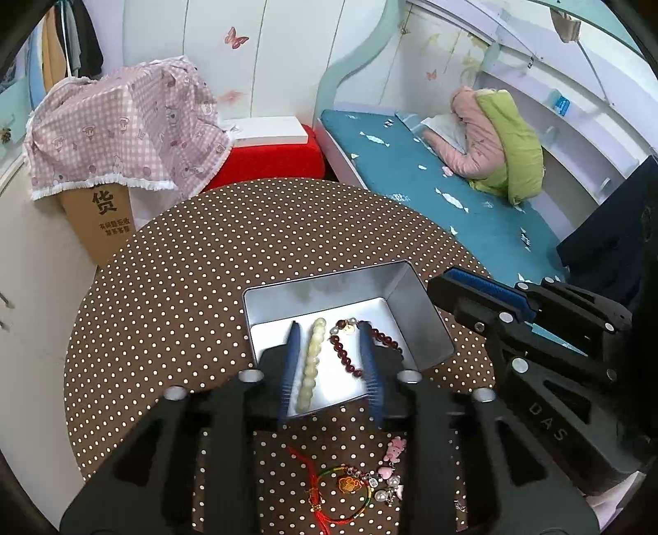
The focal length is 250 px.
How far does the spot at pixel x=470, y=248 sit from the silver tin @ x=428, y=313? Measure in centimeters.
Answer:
73.5
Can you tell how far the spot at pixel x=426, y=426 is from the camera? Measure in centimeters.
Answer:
5.2
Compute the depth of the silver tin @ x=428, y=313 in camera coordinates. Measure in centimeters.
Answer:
19.7
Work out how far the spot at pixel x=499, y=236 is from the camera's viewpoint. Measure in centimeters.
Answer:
88.8
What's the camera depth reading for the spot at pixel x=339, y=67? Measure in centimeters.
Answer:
109.3
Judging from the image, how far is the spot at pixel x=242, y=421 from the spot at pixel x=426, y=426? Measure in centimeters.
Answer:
4.9
